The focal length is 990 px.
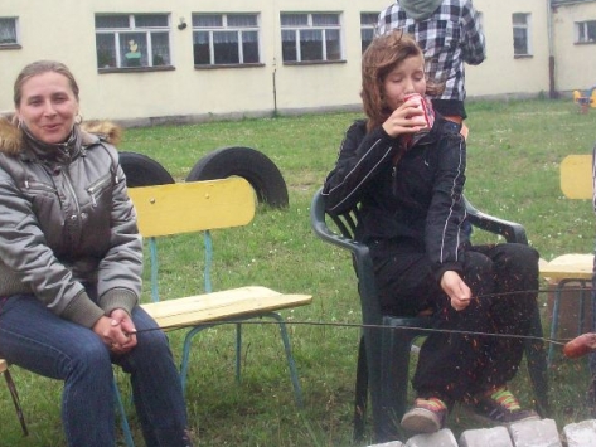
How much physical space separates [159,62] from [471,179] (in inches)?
569

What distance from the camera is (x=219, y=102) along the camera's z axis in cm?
2344

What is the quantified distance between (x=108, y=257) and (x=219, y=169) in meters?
4.11

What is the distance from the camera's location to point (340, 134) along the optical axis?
1587 cm

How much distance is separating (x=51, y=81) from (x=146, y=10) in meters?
20.0

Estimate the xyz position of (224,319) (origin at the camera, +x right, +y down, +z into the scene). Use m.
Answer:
(-0.27, 0.35, 3.66)

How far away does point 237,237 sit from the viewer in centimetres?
726

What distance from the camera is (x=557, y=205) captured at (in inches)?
316

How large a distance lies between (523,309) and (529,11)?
85.7ft

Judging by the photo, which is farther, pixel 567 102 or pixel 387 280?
pixel 567 102

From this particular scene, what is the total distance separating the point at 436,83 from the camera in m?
3.48

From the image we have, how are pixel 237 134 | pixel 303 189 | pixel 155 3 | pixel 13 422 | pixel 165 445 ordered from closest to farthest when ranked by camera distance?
pixel 165 445, pixel 13 422, pixel 303 189, pixel 237 134, pixel 155 3

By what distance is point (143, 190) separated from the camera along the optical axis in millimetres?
4076

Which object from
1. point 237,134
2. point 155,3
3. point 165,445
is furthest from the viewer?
point 155,3

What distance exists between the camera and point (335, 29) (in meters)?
25.1

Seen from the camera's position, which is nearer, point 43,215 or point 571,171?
point 43,215

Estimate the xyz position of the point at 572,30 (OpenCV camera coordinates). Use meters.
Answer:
(7.89, -5.54, 28.11)

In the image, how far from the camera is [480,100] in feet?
87.8

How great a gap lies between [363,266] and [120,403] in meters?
1.07

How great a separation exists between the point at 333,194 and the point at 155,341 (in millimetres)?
744

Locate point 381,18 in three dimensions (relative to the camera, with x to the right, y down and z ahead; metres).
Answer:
(0.40, -0.99, 4.75)

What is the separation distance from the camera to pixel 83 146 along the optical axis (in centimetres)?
329

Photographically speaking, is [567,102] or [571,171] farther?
[567,102]
